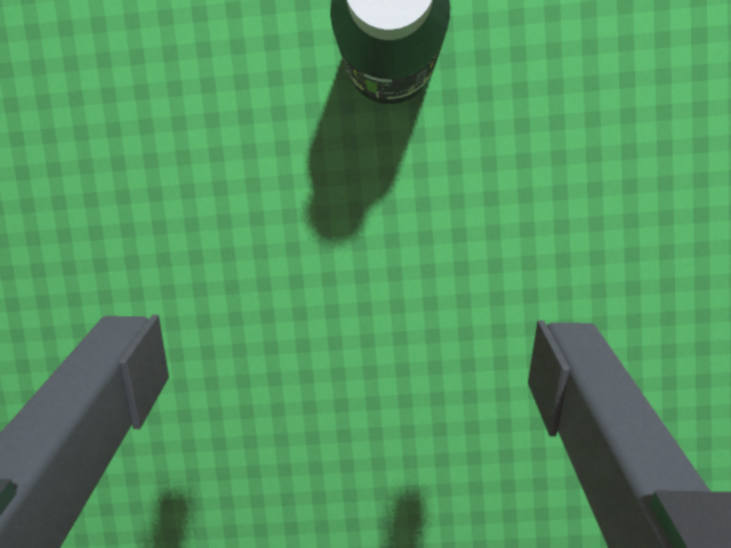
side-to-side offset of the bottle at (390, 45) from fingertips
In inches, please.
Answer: right 0.5 in
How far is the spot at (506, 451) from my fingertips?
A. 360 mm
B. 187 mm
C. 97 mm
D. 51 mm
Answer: B
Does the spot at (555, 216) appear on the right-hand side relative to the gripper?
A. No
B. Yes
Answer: B
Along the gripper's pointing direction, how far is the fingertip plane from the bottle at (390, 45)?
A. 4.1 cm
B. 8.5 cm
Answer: B
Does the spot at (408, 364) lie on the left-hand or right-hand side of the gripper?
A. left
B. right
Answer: B
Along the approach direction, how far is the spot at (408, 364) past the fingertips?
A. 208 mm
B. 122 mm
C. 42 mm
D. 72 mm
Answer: B
